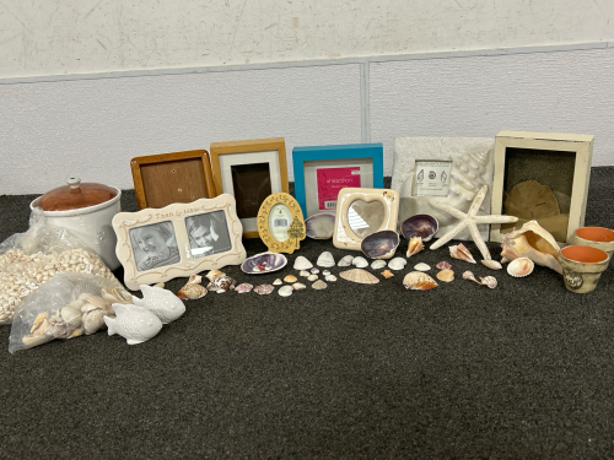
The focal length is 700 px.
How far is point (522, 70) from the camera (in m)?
1.865
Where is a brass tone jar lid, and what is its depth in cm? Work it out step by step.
Location: (75, 195)
Edge pixels: (36, 201), (117, 190)
Size in the image = sqrt((117 - 36)^2 + (201 - 190)^2) = 82 px
Physical size: about 16.1 cm
Distance from the camera = focal length * physical size / size in the image = 700 * 16.1 / 82 = 137.4 cm
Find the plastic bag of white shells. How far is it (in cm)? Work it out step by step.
Location: (64, 309)
Edge pixels: (9, 337), (120, 285)
Size in the image = sqrt((120 - 9)^2 + (337 - 285)^2) = 123 px
Physical size: about 21.9 cm
Distance from the camera = focal length * physical size / size in the image = 700 * 21.9 / 123 = 124.6 cm
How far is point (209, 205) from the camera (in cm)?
141.7
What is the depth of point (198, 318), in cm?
127.6
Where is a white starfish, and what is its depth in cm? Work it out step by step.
Location: (469, 222)
Edge pixels: (432, 206), (517, 220)
Size in the image = sqrt((517 - 432)^2 + (220 - 206)^2) = 86 px
Physical size: about 17.5 cm
Distance from the camera = focal length * physical size / size in the image = 700 * 17.5 / 86 = 142.4 cm
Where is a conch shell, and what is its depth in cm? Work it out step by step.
Location: (532, 245)
Edge pixels: (504, 237), (558, 254)
Size in the image = sqrt((558 - 504)^2 + (254 - 237)^2) = 57 px
Physical size: about 11.1 cm
Distance from the camera = focal length * physical size / size in the image = 700 * 11.1 / 57 = 136.3 cm
